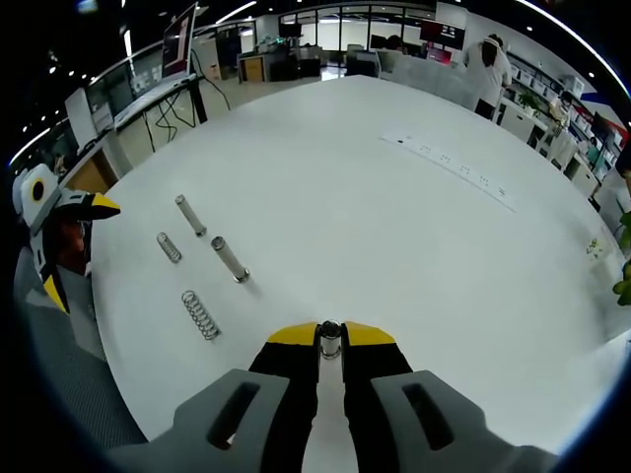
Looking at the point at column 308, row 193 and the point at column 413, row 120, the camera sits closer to the point at column 308, row 193.
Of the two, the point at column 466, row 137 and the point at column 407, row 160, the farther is the point at column 466, row 137.
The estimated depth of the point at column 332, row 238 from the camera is 22 centimetres.
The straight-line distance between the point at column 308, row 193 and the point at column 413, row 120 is 38 centimetres.
